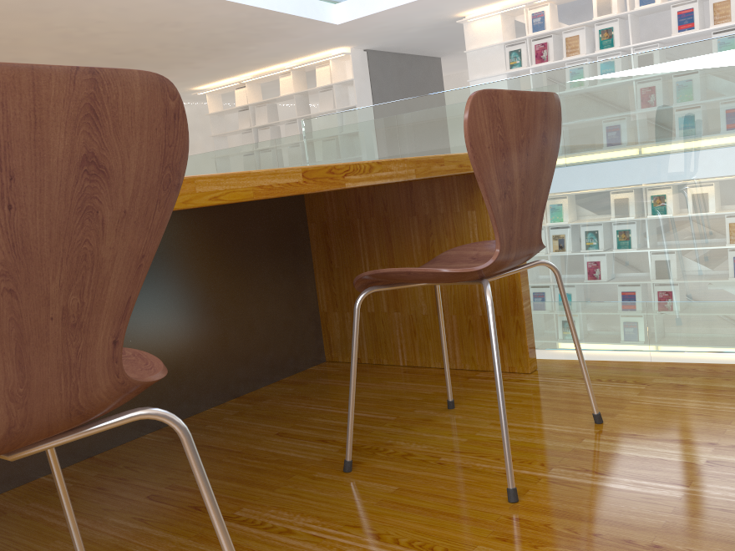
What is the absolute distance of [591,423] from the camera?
1.59 m

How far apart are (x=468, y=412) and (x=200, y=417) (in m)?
0.72

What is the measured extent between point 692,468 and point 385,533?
55 centimetres

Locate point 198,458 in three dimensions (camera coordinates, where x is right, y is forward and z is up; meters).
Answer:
(-0.17, 0.76, -0.19)

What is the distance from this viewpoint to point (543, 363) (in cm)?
211

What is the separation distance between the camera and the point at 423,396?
1.93 metres

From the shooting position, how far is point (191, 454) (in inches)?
29.9

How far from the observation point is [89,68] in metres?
0.64

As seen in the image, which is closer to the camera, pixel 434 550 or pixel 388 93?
pixel 434 550

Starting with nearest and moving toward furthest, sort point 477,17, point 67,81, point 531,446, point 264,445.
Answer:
1. point 67,81
2. point 531,446
3. point 264,445
4. point 477,17

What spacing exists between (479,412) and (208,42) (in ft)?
24.7

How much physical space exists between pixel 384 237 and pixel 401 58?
8.67m

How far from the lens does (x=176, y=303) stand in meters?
1.97

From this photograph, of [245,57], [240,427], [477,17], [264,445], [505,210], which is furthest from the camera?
[245,57]

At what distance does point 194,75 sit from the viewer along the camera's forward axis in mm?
10010

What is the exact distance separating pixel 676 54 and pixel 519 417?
96 cm

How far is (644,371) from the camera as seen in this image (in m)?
1.91

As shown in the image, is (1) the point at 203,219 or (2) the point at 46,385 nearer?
(2) the point at 46,385

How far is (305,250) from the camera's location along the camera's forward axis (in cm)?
239

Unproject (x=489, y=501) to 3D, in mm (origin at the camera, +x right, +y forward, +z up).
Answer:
(209, 1276, -385)

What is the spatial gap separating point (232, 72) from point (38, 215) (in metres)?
10.0

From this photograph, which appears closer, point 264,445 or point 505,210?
point 505,210

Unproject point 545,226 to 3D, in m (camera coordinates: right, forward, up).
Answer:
(0.49, 2.06, 0.14)
